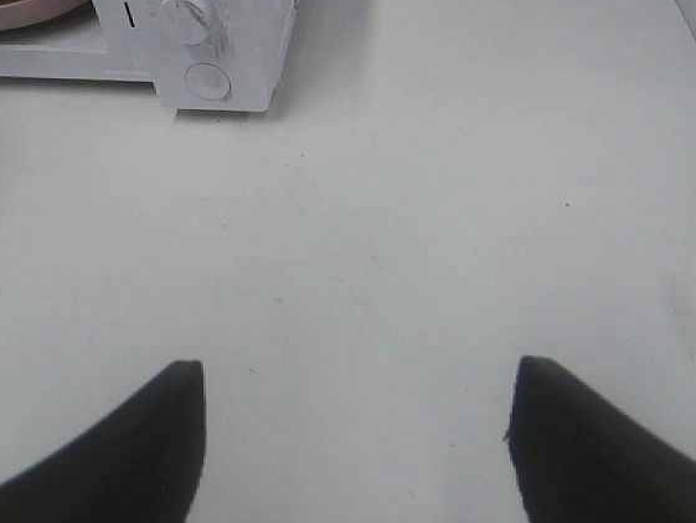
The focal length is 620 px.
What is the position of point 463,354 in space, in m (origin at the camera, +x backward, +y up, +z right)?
(-0.401, -0.060, 0.074)

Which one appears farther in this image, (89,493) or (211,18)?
(211,18)

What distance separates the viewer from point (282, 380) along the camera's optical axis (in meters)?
0.392

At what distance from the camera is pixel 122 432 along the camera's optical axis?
0.291 ft

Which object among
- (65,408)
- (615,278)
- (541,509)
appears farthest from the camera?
(615,278)

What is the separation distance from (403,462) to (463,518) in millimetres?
43

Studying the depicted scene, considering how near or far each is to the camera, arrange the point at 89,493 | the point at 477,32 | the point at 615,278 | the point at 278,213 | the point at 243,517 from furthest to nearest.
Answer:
the point at 477,32, the point at 278,213, the point at 615,278, the point at 243,517, the point at 89,493

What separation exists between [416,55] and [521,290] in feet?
0.946

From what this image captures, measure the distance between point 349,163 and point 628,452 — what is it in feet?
1.455

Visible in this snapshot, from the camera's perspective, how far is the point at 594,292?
42.8 cm

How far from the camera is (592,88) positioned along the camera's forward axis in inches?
22.48

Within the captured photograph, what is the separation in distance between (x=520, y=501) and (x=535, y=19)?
0.499m

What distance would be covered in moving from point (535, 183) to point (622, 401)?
189mm

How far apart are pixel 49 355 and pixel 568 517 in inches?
15.15

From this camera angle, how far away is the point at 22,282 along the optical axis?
44.4 centimetres

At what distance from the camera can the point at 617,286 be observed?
432mm

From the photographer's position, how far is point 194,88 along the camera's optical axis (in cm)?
51.1

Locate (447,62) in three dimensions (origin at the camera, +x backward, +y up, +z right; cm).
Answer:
(-59.8, 19.4, 9.7)

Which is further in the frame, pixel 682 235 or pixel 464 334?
pixel 682 235

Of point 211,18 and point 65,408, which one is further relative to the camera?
point 211,18

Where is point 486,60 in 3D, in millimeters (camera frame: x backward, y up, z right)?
(-601, 197, 136)

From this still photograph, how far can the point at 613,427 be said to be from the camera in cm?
9.1

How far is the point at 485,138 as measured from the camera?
52.9cm
